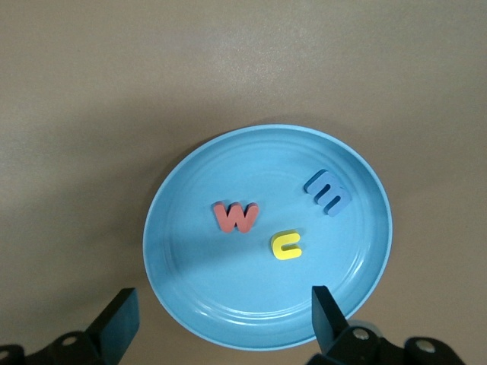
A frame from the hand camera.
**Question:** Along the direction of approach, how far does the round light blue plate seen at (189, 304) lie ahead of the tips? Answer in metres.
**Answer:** 0.080

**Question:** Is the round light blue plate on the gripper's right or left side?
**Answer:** left

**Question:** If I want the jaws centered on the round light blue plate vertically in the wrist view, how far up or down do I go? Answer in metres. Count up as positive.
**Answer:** -0.052

